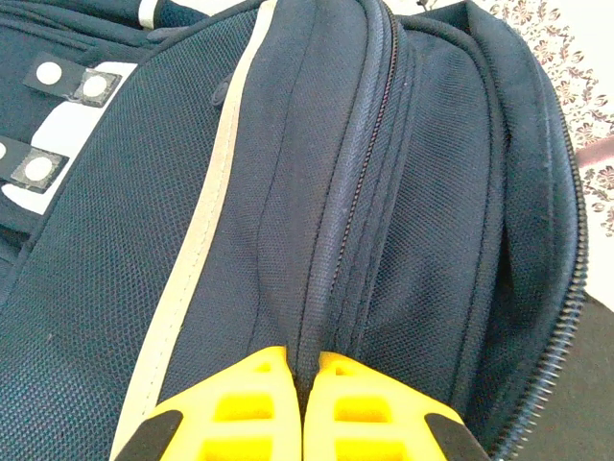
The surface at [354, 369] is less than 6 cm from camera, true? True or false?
false
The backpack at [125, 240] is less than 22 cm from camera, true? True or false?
true
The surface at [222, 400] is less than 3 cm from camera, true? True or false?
false
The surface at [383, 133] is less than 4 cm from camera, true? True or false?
false
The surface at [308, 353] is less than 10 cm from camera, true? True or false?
true
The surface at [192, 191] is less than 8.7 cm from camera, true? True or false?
false
